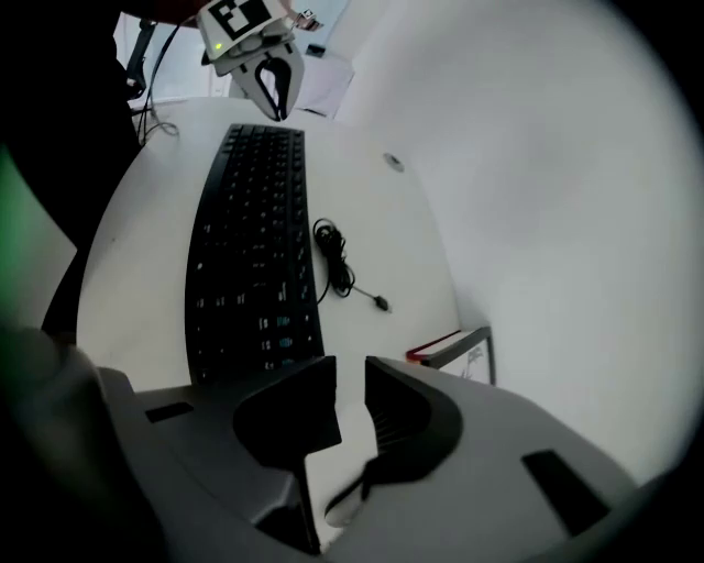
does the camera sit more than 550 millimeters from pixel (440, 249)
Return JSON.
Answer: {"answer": false}
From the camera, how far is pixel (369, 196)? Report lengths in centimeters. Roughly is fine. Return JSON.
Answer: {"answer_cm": 28}
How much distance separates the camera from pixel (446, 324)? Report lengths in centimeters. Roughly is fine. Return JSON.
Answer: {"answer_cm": 29}
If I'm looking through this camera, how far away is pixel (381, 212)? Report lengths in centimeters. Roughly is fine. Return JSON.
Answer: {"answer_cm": 28}
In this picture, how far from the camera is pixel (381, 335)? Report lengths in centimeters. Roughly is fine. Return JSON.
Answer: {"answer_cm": 21}
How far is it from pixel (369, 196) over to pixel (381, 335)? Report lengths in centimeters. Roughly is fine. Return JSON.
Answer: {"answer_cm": 24}
